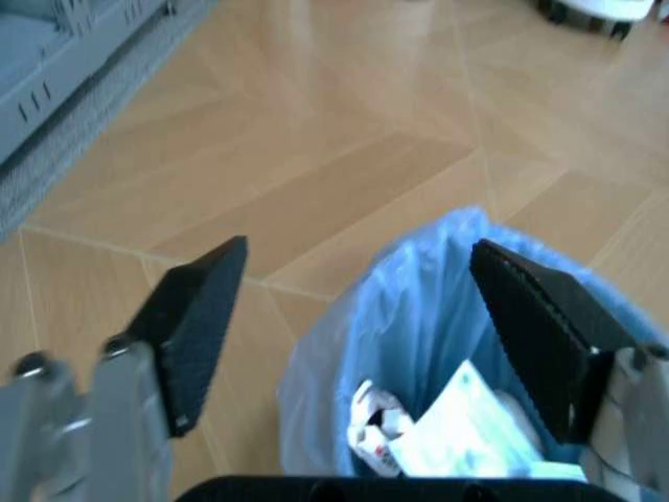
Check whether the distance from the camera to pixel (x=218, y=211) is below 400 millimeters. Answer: No.
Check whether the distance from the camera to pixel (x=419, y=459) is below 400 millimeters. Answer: Yes.
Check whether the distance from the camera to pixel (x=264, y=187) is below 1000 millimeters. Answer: Yes.
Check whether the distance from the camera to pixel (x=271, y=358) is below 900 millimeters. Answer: Yes.
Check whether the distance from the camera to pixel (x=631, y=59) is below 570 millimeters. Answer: No.
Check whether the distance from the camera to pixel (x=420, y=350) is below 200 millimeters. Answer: No.
